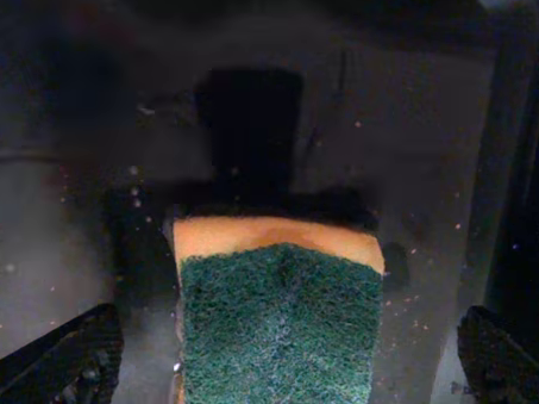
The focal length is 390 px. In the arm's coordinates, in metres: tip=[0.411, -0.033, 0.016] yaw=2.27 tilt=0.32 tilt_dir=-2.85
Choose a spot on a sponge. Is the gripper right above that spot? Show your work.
Sponge: pixel (281, 300)
Where the gripper would land: (287, 326)
Error right in the image ≈ -0.001 m
Error up in the image ≈ 0.009 m
Image right, in the arm's axes = (cos(yaw), sin(yaw)) = (cos(2.27), sin(2.27)) = (-0.644, 0.765)
Image up, in the arm's axes = (-sin(yaw), cos(yaw)) = (-0.765, -0.644)
Move = error right × image right + error up × image up = -0.001 × (-0.644, 0.765) + 0.009 × (-0.765, -0.644) = (-0.006, -0.007) m
Goal = tip + move = (0.411, -0.033) + (-0.006, -0.007) = (0.405, -0.040) m
Length of the move = √((-0.006)² + (-0.007)²) = 0.009 m
Lined up (within 0.02 m)? 0.009 < 0.02, so yes
